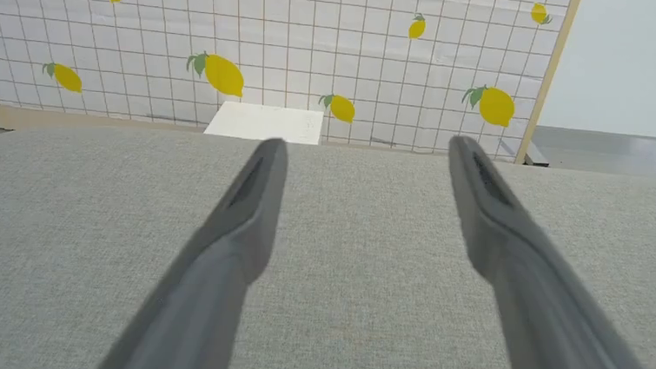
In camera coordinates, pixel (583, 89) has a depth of 1.034 m.
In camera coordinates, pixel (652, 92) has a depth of 1.025 m.
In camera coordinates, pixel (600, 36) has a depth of 0.947 m.
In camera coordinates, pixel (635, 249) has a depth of 0.324 m.
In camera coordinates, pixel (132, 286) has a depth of 0.267 m.
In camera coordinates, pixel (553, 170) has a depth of 0.437 m.
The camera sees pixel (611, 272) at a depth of 0.301 m.
